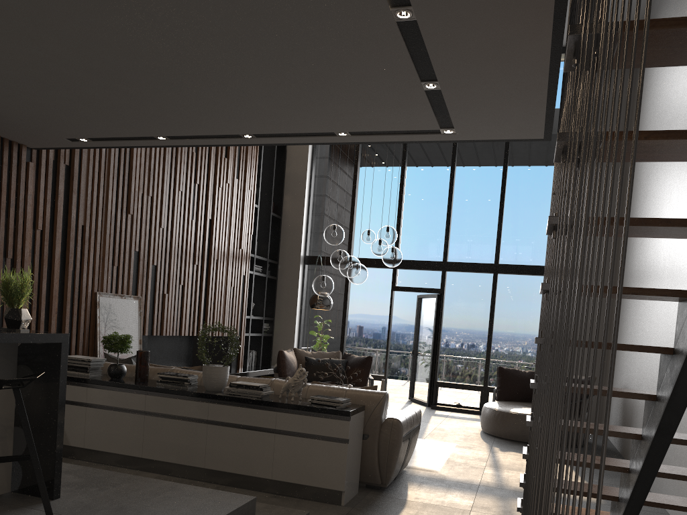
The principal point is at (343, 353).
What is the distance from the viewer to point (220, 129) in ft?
13.9

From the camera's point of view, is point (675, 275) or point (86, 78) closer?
point (86, 78)

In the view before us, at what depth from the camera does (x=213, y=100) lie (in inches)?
145

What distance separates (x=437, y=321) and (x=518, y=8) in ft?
25.8

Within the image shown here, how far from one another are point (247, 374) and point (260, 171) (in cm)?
339

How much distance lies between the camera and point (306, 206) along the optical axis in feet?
35.0

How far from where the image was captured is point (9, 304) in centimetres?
304

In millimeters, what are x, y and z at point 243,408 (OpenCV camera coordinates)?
(-765, 419, 4478)

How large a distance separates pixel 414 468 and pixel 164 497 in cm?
279

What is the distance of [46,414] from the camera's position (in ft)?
10.5

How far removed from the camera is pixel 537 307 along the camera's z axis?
9668 millimetres

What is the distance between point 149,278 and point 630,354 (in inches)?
230

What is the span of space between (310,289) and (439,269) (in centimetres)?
239

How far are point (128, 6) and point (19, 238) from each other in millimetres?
3159

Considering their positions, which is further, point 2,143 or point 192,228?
point 192,228

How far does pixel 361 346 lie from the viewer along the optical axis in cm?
1058

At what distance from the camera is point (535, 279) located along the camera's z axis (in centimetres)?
967

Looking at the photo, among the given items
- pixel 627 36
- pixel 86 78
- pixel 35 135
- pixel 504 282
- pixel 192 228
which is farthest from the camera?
pixel 504 282

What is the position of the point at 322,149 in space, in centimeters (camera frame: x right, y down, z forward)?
(-39, -372, 1072)

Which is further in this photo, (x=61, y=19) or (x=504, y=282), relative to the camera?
(x=504, y=282)

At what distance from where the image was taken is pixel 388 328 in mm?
10312

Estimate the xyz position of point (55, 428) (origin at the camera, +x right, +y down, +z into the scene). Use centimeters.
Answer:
(-156, 41, 318)

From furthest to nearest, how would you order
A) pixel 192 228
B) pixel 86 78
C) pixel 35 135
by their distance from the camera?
pixel 192 228, pixel 35 135, pixel 86 78
